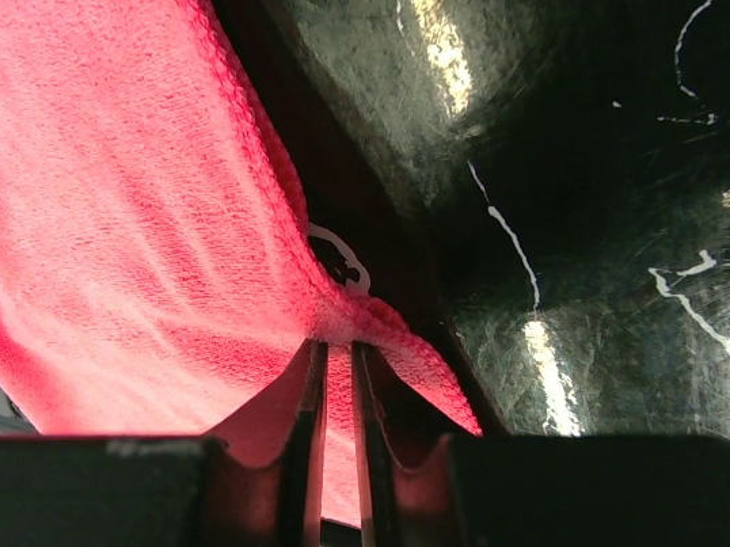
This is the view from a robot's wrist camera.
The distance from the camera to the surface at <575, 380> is 4.9 in.
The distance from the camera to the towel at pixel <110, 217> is 6.2 in.
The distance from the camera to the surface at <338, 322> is 5.3 in.
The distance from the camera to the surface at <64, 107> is 5.4 in.
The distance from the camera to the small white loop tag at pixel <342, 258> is 5.3 in.
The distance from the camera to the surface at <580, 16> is 3.2 in.
